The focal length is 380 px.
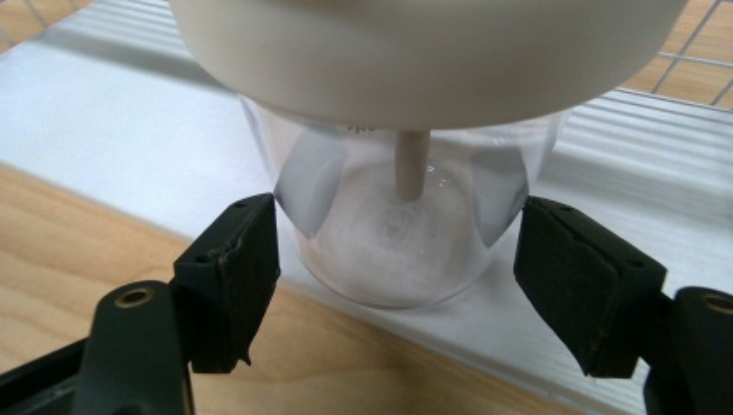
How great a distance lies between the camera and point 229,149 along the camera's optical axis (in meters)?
0.171

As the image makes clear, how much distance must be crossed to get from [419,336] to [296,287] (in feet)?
0.160

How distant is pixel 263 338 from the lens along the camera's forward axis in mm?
135

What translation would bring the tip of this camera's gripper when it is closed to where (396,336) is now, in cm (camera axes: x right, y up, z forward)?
(0.2, -3.9, 2.1)

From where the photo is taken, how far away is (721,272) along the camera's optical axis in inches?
4.95

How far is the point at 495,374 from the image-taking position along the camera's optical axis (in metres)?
0.121

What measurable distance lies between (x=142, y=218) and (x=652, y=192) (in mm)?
203

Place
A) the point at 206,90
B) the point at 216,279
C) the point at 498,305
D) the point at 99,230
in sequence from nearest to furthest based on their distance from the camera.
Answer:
the point at 216,279, the point at 498,305, the point at 99,230, the point at 206,90

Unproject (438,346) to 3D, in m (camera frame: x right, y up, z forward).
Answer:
(0.024, -0.046, 0.123)

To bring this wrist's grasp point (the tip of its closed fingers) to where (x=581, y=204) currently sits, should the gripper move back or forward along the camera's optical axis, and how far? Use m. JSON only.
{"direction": "forward", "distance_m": 0.031}

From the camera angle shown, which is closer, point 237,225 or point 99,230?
point 237,225

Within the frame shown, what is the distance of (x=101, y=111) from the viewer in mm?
192

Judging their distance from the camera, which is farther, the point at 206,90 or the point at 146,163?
the point at 206,90

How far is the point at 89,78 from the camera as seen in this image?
0.689 ft

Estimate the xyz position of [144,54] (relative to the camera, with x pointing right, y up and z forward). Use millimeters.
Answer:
(-132, 91, 222)

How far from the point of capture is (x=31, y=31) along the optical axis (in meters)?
0.273

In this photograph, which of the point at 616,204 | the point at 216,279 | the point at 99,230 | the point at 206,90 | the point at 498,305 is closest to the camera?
the point at 216,279

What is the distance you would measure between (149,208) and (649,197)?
0.653ft

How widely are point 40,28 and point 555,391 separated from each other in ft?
1.274

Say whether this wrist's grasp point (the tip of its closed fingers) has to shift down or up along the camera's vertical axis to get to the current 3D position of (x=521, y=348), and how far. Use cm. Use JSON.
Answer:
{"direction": "down", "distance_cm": 3.7}

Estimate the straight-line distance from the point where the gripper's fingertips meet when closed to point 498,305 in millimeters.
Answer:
42

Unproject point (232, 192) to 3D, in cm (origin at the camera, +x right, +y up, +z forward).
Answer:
(-5.5, 0.6, 15.6)

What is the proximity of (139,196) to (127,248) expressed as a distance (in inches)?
0.92

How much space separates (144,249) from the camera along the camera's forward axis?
159 millimetres

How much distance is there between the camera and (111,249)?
6.30 inches

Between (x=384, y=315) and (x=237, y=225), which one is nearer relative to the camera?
(x=237, y=225)
